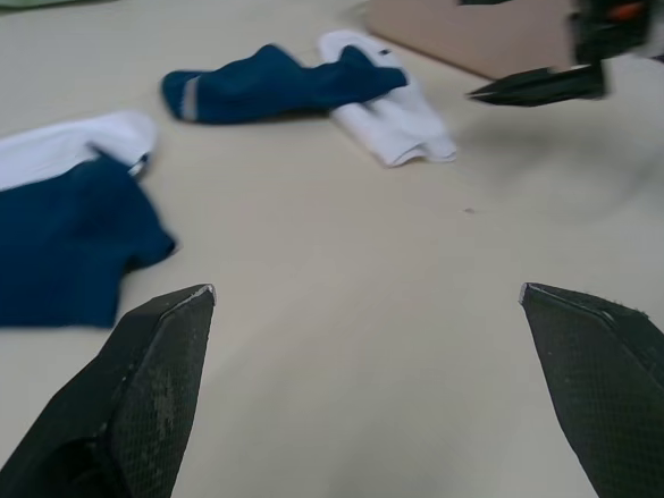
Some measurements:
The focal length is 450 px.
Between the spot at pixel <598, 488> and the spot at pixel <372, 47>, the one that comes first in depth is the spot at pixel <598, 488>.
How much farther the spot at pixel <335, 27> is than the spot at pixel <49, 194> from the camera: 11 inches.
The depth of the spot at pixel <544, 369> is 4 inches.
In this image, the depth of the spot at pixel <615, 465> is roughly 3 inches.
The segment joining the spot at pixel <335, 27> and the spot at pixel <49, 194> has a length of 15 inches.
